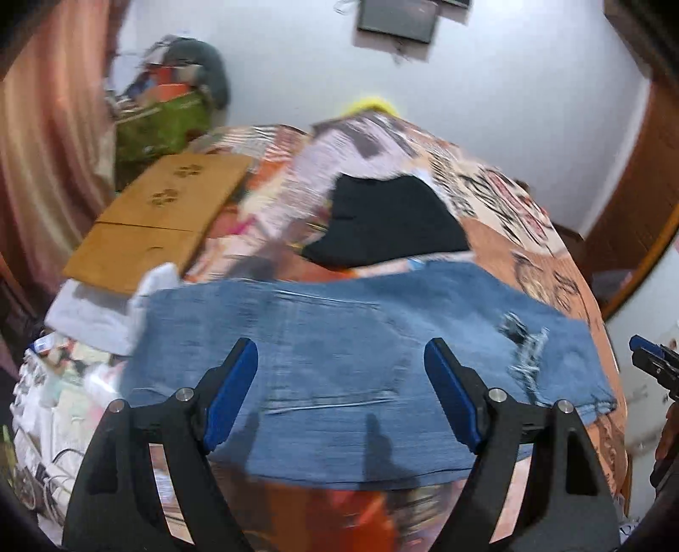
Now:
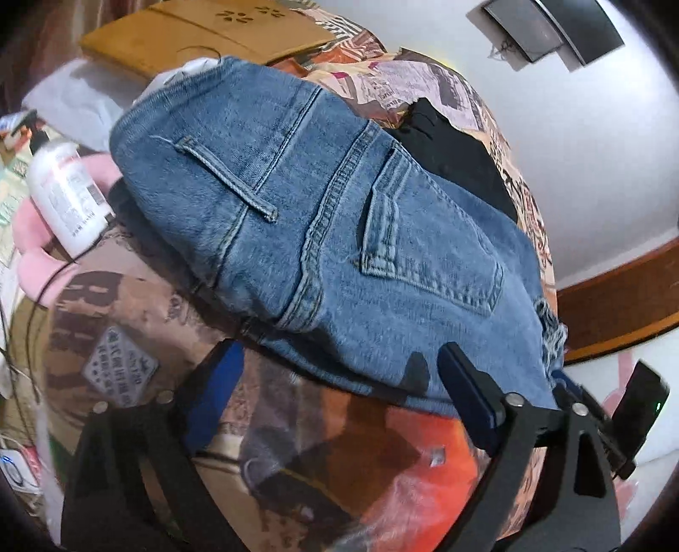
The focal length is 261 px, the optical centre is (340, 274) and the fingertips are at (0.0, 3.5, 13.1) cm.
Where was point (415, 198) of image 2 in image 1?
[300, 331]
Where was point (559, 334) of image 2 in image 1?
[534, 344]
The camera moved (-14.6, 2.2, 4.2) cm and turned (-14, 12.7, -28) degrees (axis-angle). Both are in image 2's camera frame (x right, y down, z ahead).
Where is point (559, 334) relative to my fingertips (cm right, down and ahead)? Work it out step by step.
Match in image 1: (534, 344)
Lens distortion: too large to triangulate
Depth by eye ≈ 20.9 cm
Right of the camera ≈ 24.5 cm
Down from the camera ≈ 6.8 cm
Offset = (right, down, depth) - fingertips = (24.5, 6.8, 20.9) - (0.0, 3.5, 13.1) = (24.5, 3.3, 7.8) cm
Would the fingertips close on that exact spot? no
